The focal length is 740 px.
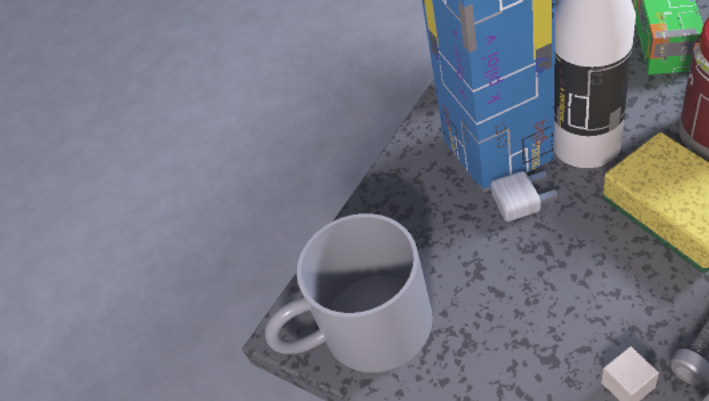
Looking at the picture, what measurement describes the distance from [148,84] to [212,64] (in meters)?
0.190

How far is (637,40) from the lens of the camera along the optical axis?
0.709 m

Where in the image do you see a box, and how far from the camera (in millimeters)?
[491,43], 513 millimeters

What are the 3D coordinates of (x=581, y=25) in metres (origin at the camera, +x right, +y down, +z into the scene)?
(0.162, -0.125, 0.517)

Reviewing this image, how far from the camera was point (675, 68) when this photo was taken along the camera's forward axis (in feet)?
2.193

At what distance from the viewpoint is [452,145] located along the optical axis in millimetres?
658

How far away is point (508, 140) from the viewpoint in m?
0.594

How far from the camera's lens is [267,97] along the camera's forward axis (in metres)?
2.028

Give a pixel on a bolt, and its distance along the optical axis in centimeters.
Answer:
[708,340], 48.9 centimeters

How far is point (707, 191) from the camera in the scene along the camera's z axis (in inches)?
21.49

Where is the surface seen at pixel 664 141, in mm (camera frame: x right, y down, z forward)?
(251, -47, 583)

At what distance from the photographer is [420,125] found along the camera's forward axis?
0.695 m

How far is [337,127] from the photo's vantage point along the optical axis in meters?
1.902

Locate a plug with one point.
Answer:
[520, 195]
